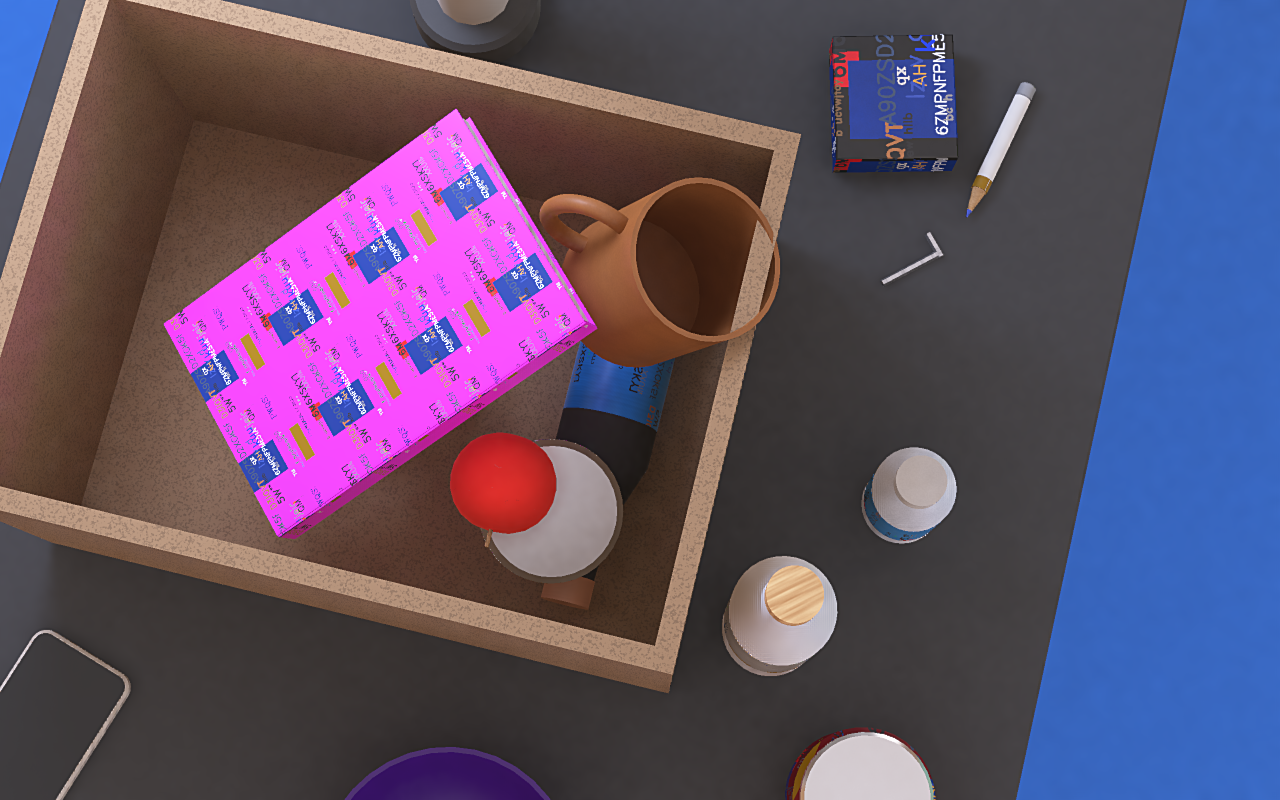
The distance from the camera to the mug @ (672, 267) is 120 centimeters.
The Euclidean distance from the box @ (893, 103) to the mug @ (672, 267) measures 23 centimeters.
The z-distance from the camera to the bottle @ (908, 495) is 122 centimeters.
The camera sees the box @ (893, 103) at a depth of 134 centimeters.
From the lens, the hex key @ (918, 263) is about 135 centimeters away.
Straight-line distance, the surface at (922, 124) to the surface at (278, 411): 46 centimeters.
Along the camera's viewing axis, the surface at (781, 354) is 134 centimeters out.
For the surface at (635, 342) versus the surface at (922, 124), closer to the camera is the surface at (635, 342).
